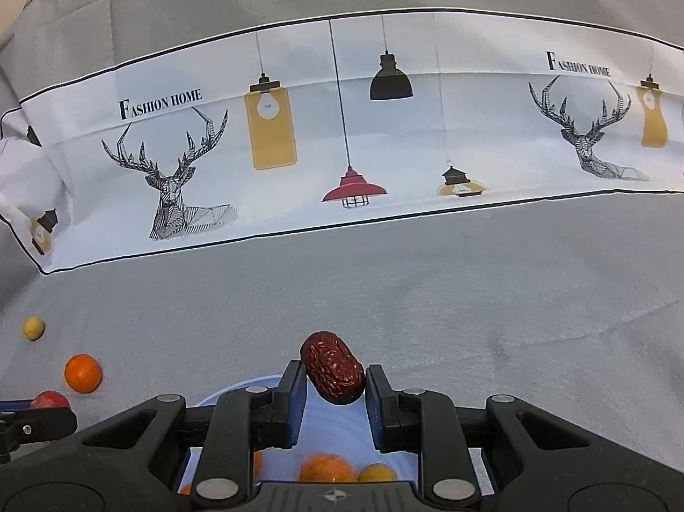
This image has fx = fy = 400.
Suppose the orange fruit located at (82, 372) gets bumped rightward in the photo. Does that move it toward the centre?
yes
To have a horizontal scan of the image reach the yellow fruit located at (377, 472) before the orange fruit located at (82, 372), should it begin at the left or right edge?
right
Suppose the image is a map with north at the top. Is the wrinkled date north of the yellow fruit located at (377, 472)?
yes
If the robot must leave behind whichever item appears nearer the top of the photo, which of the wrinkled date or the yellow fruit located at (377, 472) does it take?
the yellow fruit
